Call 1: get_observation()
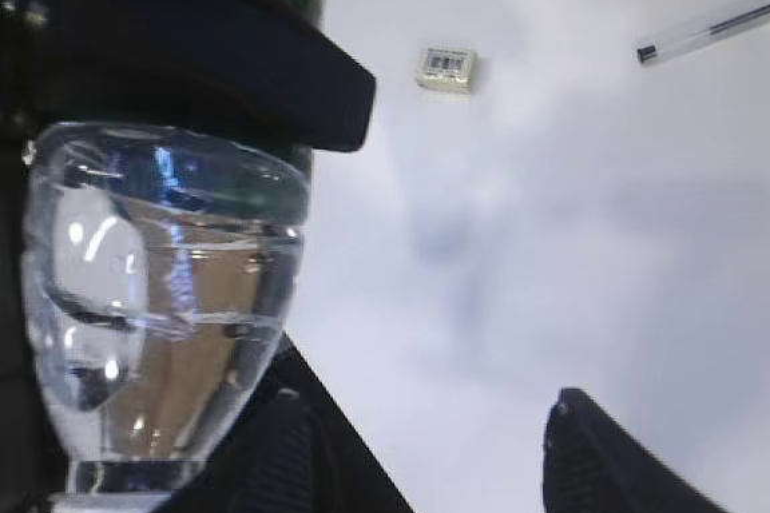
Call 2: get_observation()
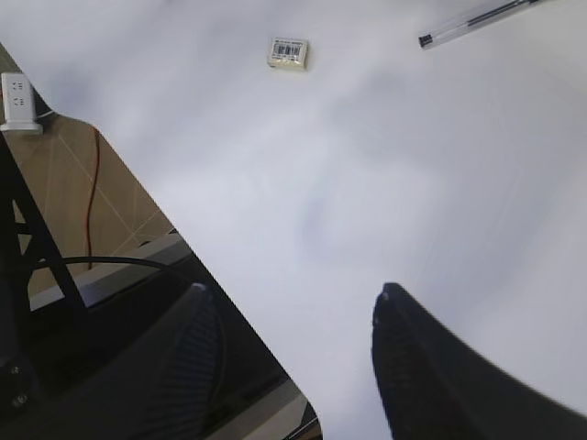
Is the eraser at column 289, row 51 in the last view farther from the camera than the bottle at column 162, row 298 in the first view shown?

Yes

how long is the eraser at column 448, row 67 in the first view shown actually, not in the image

35mm

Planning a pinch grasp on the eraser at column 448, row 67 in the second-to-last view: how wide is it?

25mm

